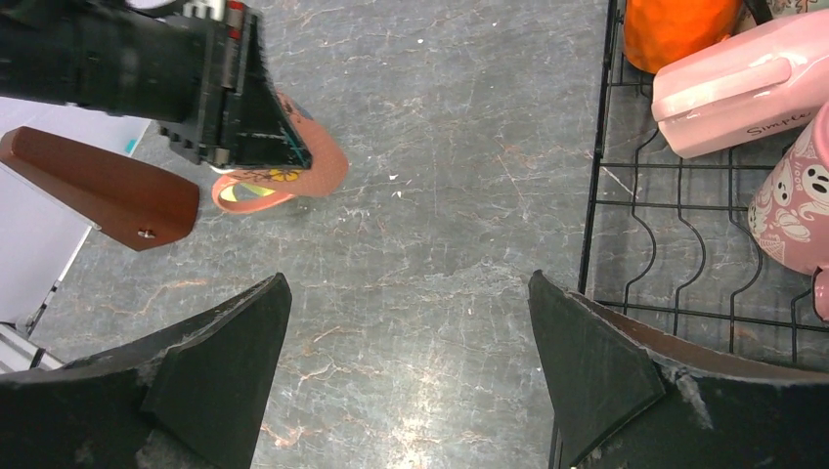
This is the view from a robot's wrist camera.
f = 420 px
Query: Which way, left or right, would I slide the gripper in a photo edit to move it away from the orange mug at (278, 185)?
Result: Right.
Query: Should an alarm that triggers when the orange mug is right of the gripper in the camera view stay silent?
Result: Yes.
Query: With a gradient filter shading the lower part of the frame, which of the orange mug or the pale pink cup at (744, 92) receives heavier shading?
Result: The orange mug.
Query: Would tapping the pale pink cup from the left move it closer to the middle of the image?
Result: No.
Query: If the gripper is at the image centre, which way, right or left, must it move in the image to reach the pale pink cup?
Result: Right.
